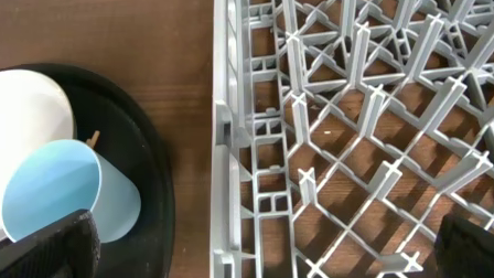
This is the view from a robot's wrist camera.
Input: To drag the shallow black tray at (133, 264) toward the centre of the photo, which way should it be pulled, right or left?
Output: right
Input: If the blue cup were moved across to the opposite side of the gripper, which way would it go in the image, left or right?
Output: right
Input: Would pulling the blue cup to the left bring it closer to the centre of the photo?
Output: no
